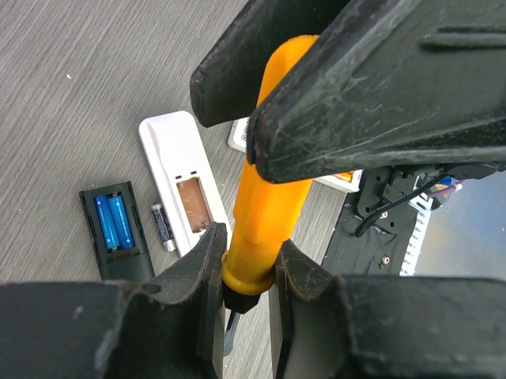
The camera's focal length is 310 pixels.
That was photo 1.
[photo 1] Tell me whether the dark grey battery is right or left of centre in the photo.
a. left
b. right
a.
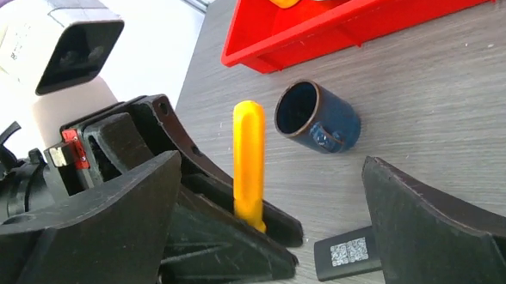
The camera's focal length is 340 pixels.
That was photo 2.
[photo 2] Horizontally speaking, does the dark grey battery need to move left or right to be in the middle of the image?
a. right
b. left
b.
